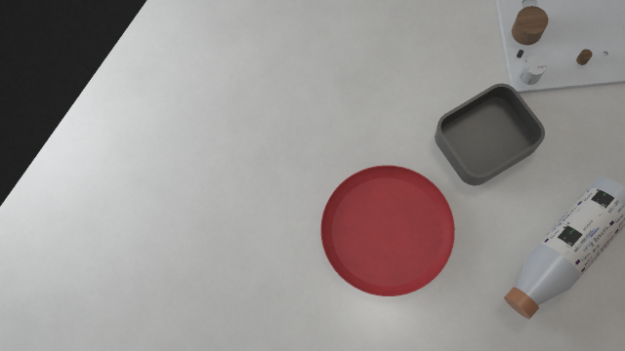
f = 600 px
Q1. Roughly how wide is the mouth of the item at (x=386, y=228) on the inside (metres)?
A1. 0.134

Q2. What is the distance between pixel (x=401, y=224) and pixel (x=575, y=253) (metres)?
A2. 0.167

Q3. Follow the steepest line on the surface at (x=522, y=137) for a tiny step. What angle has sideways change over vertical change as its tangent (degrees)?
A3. 90

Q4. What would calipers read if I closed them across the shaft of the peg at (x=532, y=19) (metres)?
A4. 0.033

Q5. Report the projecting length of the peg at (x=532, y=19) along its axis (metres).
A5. 0.026

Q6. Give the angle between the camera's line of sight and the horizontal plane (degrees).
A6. 73

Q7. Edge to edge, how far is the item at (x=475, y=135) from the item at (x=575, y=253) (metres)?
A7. 0.062

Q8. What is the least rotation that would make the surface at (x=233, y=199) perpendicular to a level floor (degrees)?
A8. 90

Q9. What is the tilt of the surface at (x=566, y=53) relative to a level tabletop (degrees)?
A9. 0

